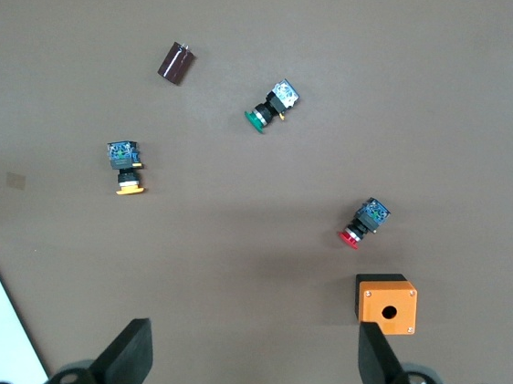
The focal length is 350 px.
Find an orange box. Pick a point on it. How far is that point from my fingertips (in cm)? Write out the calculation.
Where the fingertips would meet: at (258, 328), depth ≈ 16.4 cm
Orange box: at (385, 296), depth ≈ 51.0 cm
Forward = object depth − fingertip depth = 51.0 − 16.4 = 34.6 cm
Right of the fingertips ≈ 16.1 cm
Down from the fingertips ≈ 8.0 cm
Distance = √(forward² + right² + down²) = √(34.6² + 16.1² + 8.0²) = 39.0 cm
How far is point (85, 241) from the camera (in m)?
0.570
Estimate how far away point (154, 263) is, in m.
0.574
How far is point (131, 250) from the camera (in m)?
0.571
